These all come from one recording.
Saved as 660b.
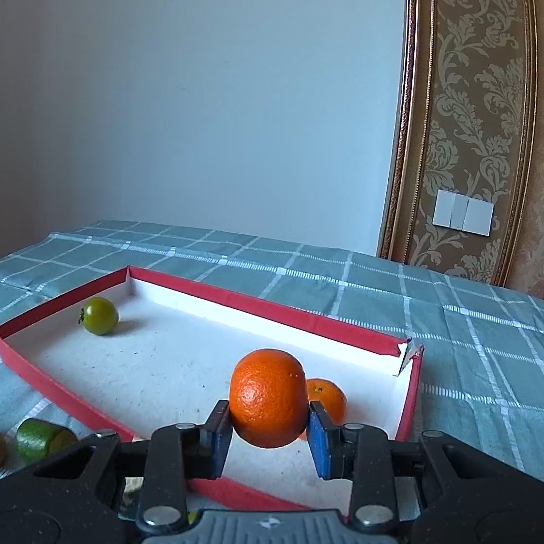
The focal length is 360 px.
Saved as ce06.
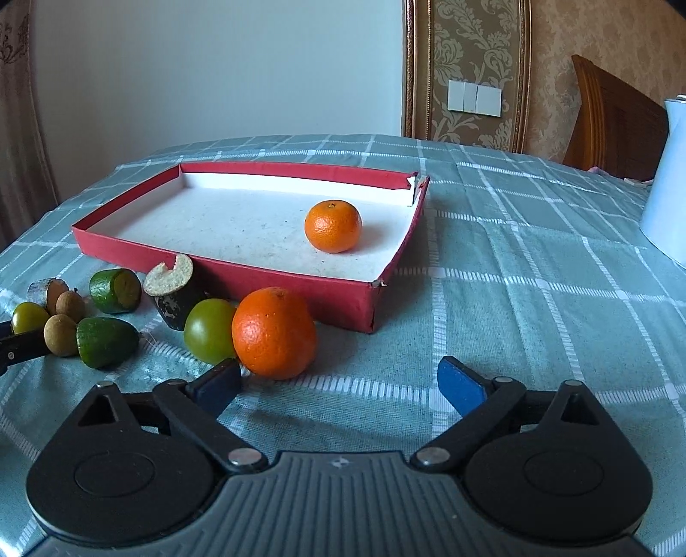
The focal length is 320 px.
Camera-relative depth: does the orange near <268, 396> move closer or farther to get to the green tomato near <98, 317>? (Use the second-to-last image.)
farther

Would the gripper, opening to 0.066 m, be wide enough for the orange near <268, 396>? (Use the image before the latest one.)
yes

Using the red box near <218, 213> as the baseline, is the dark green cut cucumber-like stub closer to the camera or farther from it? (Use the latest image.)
closer

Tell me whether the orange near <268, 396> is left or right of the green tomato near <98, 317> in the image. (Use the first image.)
right

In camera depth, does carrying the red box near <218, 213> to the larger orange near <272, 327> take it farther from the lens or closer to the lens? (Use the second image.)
closer

